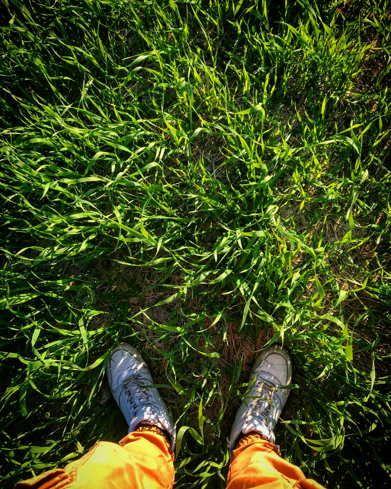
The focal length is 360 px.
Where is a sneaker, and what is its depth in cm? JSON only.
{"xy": [263, 396], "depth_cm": 70.4}
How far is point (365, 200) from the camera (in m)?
0.781
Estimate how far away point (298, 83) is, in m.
0.798
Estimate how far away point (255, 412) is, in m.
0.727
